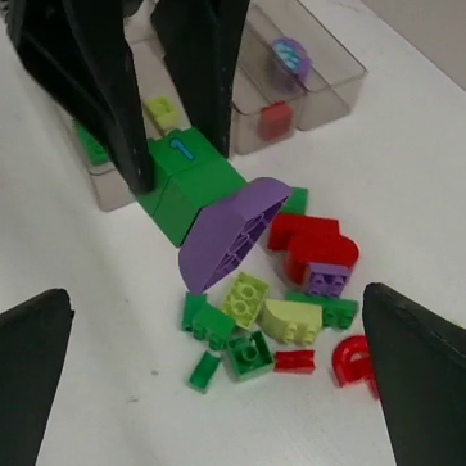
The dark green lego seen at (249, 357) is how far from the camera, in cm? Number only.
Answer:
41.8
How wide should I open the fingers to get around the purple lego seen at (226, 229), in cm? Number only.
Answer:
2.8
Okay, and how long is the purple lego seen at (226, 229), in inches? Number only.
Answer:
2.4
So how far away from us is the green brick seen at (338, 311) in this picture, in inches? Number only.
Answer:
16.8
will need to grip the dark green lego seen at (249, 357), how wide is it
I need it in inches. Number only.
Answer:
1.4
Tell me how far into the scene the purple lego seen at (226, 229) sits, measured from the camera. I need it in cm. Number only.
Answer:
20.6
